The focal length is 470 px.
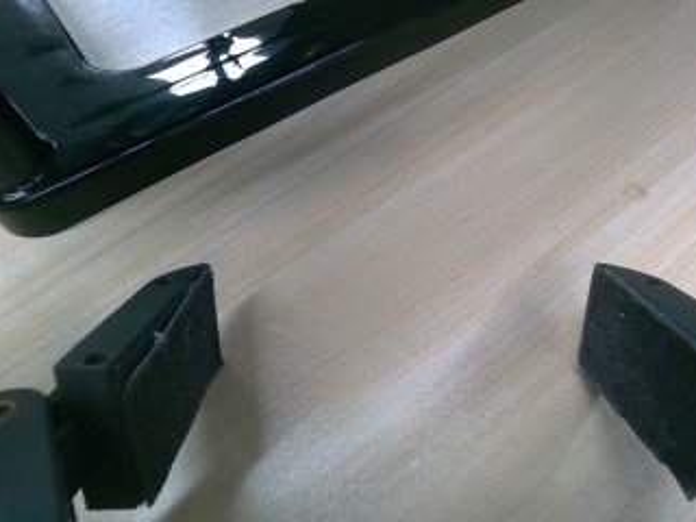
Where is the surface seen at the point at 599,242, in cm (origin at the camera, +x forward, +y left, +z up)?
(11.6, -6.3, 0.5)

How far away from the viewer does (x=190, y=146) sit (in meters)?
0.124

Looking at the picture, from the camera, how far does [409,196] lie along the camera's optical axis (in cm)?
12.3

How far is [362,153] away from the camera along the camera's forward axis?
5.13 inches

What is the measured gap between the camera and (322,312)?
0.355 ft

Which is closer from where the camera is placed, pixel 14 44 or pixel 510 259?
pixel 510 259

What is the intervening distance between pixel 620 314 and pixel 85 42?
16.7 cm

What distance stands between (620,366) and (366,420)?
0.159ft

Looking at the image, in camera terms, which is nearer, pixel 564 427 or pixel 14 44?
pixel 564 427

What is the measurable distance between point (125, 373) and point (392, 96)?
4.37 inches

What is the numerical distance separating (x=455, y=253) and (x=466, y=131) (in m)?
0.040

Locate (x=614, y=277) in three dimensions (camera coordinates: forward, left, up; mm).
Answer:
(78, -45, -3)

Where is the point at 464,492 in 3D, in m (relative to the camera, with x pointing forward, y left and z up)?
(0.090, -0.022, -0.045)

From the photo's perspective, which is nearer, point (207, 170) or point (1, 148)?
point (1, 148)

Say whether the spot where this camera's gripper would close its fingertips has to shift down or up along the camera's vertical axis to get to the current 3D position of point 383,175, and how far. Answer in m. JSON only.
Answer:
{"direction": "up", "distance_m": 0.031}

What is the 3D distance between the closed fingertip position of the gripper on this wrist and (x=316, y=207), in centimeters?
3.0

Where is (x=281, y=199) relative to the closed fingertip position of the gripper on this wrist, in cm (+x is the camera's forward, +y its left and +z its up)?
(1.0, 2.8, 2.4)

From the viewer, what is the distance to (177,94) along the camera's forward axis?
12.5 centimetres

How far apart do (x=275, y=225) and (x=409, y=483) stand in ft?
0.219

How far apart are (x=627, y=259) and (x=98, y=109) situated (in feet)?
0.454

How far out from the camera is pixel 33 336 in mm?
106

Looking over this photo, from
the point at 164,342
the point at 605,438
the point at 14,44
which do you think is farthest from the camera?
the point at 14,44

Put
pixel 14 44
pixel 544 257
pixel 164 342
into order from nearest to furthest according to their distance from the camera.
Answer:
pixel 164 342, pixel 544 257, pixel 14 44

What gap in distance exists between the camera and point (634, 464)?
92mm

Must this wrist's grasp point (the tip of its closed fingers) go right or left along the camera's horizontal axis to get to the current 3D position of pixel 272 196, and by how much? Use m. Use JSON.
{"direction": "left", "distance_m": 0.031}

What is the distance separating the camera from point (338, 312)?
10.8 cm

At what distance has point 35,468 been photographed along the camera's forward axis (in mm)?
45
